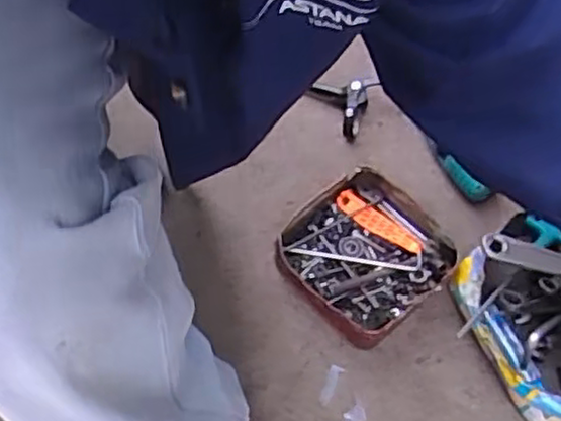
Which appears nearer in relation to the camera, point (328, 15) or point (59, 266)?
point (59, 266)

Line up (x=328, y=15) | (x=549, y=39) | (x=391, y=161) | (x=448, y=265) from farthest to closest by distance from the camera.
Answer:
(x=391, y=161) > (x=448, y=265) > (x=549, y=39) > (x=328, y=15)

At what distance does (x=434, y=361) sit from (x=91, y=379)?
523 millimetres

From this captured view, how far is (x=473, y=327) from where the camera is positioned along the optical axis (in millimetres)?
773

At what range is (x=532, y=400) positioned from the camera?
0.74 meters

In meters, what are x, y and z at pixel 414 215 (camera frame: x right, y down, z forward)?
(0.156, 0.005, 0.847)

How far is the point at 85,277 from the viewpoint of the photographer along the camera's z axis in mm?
314

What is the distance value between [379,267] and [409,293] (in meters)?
0.04

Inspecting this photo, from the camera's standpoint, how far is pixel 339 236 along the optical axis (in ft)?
2.75

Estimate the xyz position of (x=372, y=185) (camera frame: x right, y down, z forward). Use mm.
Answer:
(109, -29, 868)

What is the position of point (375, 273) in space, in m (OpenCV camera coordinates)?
(0.108, 0.072, 0.828)

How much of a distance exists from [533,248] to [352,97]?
0.944ft

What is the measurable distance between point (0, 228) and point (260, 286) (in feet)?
1.87

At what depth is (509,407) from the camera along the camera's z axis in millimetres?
779

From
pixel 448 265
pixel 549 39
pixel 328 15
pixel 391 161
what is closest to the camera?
pixel 328 15

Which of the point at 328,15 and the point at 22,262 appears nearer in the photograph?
the point at 22,262

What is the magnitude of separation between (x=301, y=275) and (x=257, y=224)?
9.4 centimetres

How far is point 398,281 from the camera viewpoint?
2.705ft

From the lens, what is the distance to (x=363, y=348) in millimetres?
787

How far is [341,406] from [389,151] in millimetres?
329

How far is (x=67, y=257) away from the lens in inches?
11.88

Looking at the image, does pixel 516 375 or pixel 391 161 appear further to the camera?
pixel 391 161

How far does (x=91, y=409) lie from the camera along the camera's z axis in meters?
0.36
